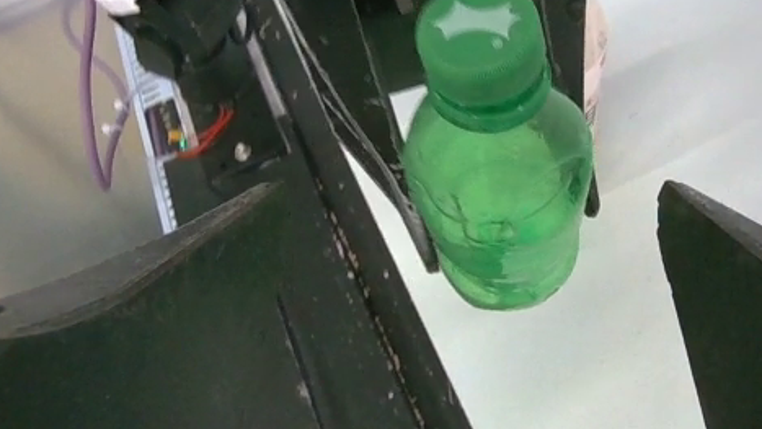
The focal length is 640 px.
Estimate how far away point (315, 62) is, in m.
0.203
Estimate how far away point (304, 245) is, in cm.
51.3
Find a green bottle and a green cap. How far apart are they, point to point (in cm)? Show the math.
Green bottle: pixel (498, 144), depth ≈ 16.4 cm
Green cap: pixel (480, 33), depth ≈ 14.5 cm
Offset across the image ≈ 2.6 cm
Depth offset = 16.4 - 14.5 = 1.9 cm
Straight-line distance = √(offset across the image² + depth offset²) = √(2.6² + 1.9²) = 3.2 cm
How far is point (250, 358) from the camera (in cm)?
12.5
